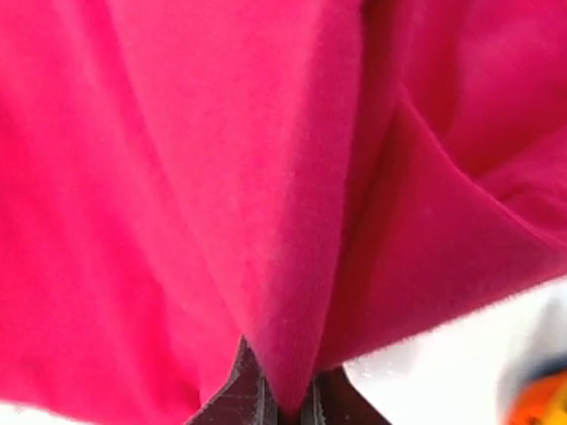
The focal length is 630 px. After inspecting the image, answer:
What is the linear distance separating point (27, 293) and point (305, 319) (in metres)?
0.21

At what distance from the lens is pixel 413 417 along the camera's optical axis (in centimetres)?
30.3

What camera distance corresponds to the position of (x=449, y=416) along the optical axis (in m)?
0.30

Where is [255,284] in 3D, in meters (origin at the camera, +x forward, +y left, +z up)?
(0.117, 0.005, -0.014)

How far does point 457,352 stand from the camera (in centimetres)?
29.7

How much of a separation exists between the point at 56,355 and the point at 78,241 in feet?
0.18

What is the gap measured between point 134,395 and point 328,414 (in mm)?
193

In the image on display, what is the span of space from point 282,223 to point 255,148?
1.8 cm

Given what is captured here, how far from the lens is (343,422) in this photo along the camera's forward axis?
8.7 centimetres

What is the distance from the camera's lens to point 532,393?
27.5 centimetres

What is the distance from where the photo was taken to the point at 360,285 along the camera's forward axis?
11.9 cm

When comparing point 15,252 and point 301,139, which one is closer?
point 301,139

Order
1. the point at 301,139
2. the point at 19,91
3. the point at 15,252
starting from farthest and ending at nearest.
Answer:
the point at 15,252, the point at 19,91, the point at 301,139

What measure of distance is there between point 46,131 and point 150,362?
0.340ft

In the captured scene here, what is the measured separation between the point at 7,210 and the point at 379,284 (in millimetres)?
210

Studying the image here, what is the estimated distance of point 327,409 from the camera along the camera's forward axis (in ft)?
0.30

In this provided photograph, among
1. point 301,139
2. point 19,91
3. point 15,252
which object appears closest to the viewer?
point 301,139

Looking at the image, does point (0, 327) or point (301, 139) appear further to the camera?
point (0, 327)

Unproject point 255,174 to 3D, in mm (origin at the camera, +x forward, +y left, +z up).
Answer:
(122, 5, 7)

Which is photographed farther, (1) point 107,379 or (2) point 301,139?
(1) point 107,379

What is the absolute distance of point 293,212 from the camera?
0.372 feet

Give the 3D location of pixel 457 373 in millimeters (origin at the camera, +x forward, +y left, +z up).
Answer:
(299, -86, -79)

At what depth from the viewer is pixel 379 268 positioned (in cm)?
11.9
